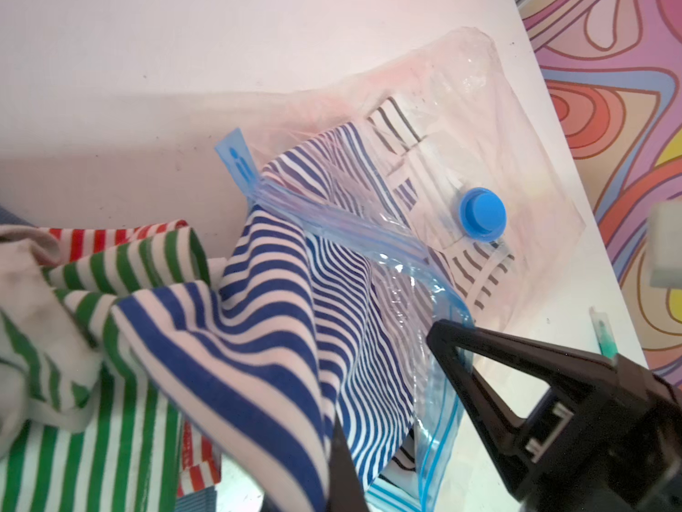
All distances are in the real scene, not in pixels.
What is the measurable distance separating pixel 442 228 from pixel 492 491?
0.742ft

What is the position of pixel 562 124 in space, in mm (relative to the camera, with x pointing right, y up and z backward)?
(379, 215, -576)

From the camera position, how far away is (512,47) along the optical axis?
1.601 feet

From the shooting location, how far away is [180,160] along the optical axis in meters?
0.197

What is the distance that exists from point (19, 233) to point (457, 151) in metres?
0.373

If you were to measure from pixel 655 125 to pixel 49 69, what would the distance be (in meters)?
0.704

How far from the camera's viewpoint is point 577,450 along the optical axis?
14.1 centimetres

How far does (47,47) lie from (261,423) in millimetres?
244

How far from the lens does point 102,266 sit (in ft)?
0.335

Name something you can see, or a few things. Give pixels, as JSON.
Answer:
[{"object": "light-blue zip strip", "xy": [343, 219]}]

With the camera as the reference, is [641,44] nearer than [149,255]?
No

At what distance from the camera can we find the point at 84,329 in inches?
3.55

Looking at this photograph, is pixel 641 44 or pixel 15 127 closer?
pixel 15 127

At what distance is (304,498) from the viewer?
60 mm

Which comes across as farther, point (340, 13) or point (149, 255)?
point (340, 13)

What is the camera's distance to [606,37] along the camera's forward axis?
509 millimetres

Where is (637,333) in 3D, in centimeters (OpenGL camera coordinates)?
(47.8, -11.8, -55.8)

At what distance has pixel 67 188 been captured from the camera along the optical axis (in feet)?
0.525
